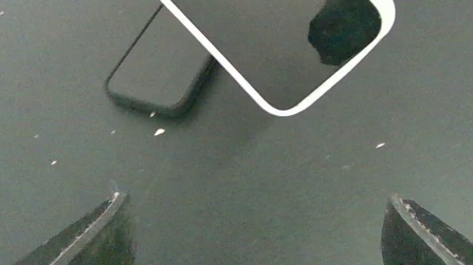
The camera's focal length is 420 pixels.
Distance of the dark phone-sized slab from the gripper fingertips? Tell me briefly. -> It's 25 centimetres.
